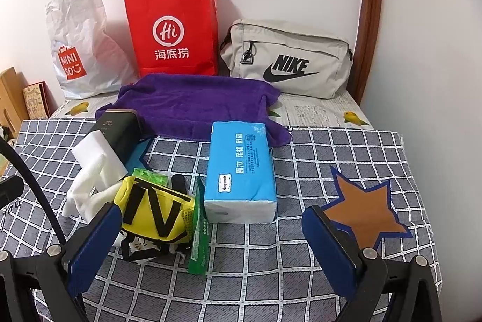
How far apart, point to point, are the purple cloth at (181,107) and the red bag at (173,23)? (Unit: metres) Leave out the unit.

0.223

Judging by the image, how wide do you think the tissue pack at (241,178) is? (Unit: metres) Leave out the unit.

0.085

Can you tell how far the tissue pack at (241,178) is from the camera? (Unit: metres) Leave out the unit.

0.262

